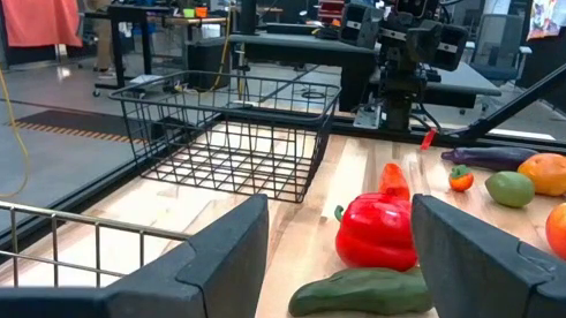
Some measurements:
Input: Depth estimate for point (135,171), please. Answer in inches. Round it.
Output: ~22 inches
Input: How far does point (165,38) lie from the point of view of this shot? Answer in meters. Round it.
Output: ~5.08 meters
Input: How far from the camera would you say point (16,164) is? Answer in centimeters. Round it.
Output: ~271 centimeters
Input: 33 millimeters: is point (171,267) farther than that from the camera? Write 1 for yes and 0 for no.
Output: 1
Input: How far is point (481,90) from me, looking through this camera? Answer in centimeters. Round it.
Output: ~98 centimeters
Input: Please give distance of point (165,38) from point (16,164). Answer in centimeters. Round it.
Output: ~291 centimeters
